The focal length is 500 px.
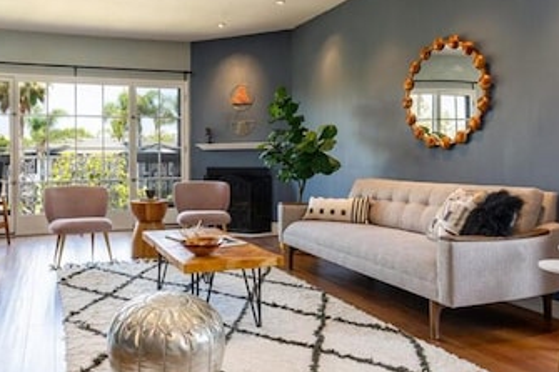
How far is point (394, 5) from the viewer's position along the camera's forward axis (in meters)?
4.78

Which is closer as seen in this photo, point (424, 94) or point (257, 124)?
point (424, 94)

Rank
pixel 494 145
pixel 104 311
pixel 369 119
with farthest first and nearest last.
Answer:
pixel 369 119
pixel 494 145
pixel 104 311

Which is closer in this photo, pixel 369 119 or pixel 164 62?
pixel 369 119

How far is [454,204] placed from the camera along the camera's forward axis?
3.31 metres

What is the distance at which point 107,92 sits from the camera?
6.50m

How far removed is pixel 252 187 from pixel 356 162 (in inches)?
64.9

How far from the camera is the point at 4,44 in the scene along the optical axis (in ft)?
19.4

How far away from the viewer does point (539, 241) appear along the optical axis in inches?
122

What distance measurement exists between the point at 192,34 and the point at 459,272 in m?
4.98

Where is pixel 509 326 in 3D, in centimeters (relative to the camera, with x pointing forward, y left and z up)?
(326, -136, -83)

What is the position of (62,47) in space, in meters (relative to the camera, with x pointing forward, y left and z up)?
(6.23, 2.88, 1.84)

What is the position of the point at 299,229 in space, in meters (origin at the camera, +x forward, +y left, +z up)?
(4.37, -0.15, -0.36)

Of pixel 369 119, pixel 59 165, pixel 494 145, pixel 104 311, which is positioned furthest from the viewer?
pixel 59 165

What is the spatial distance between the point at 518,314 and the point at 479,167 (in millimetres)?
1094

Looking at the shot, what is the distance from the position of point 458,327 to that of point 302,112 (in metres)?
3.86

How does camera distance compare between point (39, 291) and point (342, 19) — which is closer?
point (39, 291)

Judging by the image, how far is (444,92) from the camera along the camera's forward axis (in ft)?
14.0

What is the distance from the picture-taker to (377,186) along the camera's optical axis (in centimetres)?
465

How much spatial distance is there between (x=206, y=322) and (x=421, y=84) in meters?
3.18

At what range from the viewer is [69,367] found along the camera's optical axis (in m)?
2.31

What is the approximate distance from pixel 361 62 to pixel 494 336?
123 inches

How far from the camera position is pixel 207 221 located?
5.21m
